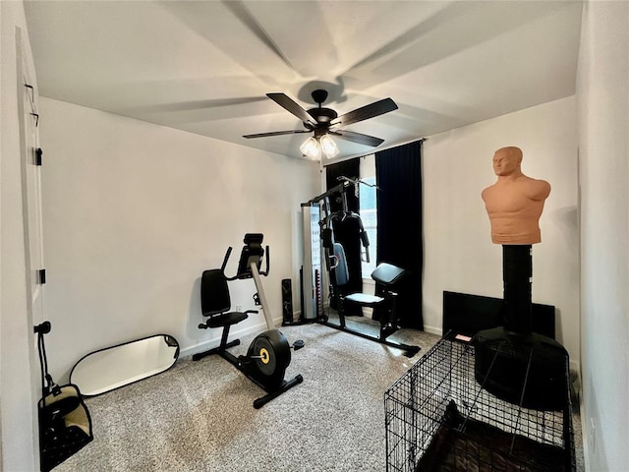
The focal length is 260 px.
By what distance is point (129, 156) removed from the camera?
8.67ft

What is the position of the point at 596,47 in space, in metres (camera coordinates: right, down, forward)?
(1.14, -0.76, 1.05)

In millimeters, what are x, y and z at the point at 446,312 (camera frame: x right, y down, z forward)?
(1609, 927, 3172)

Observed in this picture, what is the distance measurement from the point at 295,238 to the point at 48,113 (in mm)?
2979

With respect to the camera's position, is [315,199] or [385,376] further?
[315,199]

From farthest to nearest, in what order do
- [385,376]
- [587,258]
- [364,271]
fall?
[364,271], [385,376], [587,258]

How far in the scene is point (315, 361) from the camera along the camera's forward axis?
2.77 meters

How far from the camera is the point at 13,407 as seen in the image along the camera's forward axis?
2.80ft

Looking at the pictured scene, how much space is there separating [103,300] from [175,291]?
0.64 m

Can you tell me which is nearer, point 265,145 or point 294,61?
point 294,61

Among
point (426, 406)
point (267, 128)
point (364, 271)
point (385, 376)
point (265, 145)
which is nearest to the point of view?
point (426, 406)

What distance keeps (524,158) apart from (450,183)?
2.40 ft

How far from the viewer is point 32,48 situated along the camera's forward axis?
161 centimetres

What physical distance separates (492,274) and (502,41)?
225 centimetres

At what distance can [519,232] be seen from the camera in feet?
6.68

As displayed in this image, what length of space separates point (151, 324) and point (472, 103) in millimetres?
3952

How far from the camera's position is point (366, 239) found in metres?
3.38

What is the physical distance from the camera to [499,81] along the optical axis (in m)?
2.12

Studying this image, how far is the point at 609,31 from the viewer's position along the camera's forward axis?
0.80 metres

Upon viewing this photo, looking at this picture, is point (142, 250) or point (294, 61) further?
point (142, 250)

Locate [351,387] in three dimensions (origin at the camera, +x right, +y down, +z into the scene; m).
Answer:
(0.32, 1.34, 2.30)

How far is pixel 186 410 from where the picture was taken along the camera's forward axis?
207 cm

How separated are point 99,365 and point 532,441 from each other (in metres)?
3.35
